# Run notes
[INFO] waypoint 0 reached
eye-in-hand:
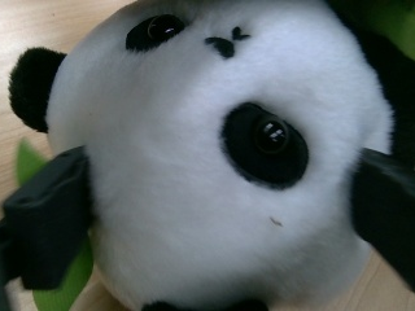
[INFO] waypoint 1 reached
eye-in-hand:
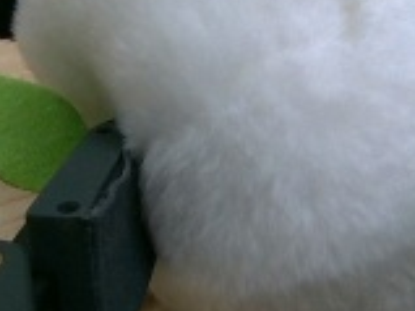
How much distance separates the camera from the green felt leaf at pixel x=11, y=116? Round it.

Approximately 5 inches.

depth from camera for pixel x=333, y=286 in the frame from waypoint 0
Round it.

Approximately 3 inches.

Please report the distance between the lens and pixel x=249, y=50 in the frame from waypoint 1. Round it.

Approximately 4 inches.

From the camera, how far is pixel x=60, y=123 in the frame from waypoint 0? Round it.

Approximately 4 inches.

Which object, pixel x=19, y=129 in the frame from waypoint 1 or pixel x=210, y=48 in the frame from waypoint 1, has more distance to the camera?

Pixel x=19, y=129 in the frame from waypoint 1.

